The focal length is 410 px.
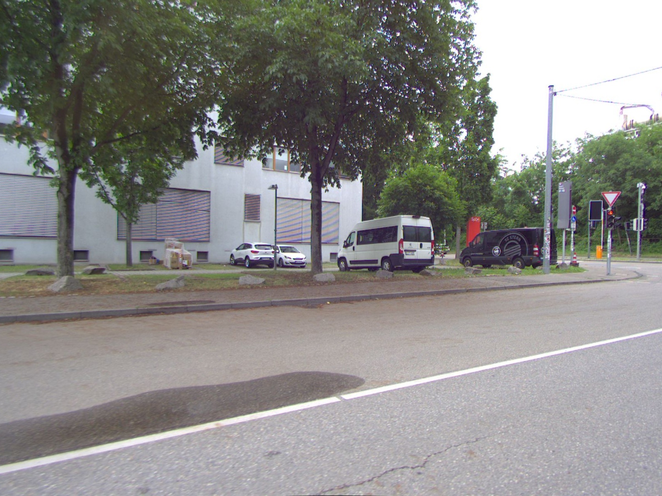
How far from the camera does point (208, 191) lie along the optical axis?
28806 mm

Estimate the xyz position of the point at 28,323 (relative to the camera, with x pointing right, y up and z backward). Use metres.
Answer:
(-5.05, -1.21, -6.89)

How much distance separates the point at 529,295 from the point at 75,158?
44.1 feet

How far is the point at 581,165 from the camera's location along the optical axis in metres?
44.4

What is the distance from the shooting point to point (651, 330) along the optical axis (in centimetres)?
722

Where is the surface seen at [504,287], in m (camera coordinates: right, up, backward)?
(5.89, -1.30, -13.71)

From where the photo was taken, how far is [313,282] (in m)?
13.0

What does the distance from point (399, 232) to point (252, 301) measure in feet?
29.2

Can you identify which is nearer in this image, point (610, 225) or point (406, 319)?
point (406, 319)

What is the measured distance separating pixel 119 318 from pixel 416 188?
54.5 ft

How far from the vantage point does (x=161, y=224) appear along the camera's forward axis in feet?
89.6

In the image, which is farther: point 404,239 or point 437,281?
point 404,239

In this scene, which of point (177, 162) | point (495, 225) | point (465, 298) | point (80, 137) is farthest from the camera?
point (495, 225)

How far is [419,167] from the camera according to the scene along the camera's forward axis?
20721mm

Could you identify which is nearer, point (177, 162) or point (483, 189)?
point (177, 162)

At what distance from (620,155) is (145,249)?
144ft

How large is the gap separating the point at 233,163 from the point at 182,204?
469cm

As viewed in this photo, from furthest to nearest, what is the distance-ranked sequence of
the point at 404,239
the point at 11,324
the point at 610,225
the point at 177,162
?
the point at 610,225 → the point at 177,162 → the point at 404,239 → the point at 11,324

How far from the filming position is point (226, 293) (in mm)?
10299

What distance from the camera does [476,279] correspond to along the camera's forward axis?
1499 centimetres

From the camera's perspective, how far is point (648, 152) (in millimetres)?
45021

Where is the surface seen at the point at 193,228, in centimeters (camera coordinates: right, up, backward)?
(-951, 128, -2840)

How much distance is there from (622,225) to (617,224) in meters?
10.8
